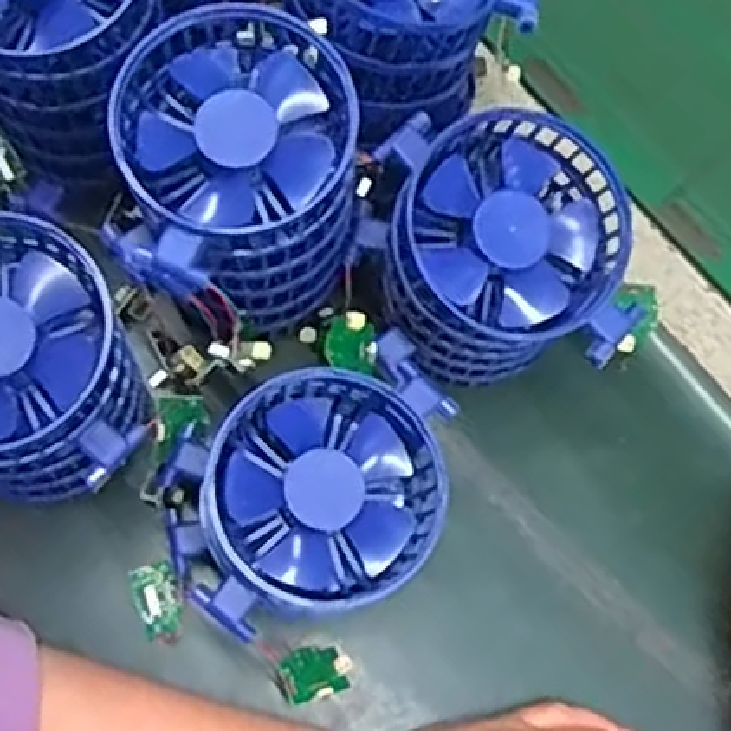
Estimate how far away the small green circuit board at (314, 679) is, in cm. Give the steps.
Opposite edges: (275, 669), (351, 669)
Actual size ≈ 3.4 cm
Apparent size = 351 − 275 = 76 px
Focal length ≈ 1010 px
Distance from the camera = focal length × actual size ÷ apparent size = 1010 × 3.4 ÷ 76 = 45.2 cm
